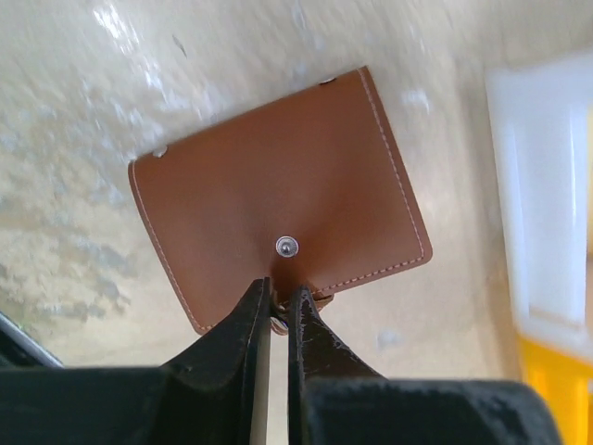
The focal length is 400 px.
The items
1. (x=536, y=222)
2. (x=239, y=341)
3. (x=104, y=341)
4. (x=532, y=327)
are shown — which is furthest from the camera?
(x=104, y=341)

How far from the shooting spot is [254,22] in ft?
0.486

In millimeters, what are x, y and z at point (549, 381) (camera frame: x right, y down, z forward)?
(121, 76, 185)

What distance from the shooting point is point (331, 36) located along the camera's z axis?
0.150 m

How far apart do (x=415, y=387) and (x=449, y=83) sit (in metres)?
0.152

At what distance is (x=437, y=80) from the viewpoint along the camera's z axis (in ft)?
0.516

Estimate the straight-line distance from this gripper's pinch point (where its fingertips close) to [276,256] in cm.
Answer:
1.5

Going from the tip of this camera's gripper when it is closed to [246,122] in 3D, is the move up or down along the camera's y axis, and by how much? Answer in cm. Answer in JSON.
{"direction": "up", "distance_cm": 6.3}

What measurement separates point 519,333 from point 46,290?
238 mm

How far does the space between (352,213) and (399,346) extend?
0.373ft

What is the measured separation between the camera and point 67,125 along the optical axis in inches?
6.58

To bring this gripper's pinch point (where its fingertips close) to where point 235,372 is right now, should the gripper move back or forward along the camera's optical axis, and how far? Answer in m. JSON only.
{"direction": "back", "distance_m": 0.078}

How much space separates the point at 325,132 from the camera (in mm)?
148

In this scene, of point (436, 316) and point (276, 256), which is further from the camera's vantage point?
point (436, 316)

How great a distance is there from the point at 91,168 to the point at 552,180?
0.183 metres

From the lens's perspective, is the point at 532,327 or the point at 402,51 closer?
the point at 402,51

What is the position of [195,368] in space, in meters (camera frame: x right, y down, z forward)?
(-0.018, 0.026, 0.072)

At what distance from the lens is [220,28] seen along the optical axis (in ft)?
0.489

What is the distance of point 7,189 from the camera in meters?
0.182

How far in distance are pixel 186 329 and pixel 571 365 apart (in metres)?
0.188

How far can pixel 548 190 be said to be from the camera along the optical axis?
0.137 meters

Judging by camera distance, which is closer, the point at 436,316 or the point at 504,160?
the point at 504,160

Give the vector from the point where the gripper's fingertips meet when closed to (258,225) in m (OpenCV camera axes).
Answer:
(-0.010, -0.024, 0.008)

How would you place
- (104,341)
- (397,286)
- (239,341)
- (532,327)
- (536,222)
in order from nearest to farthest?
(239,341) → (536,222) → (532,327) → (397,286) → (104,341)

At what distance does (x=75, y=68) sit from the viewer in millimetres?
156

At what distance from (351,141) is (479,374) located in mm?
178

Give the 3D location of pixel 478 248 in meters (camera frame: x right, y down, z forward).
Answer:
(0.090, 0.013, 0.195)
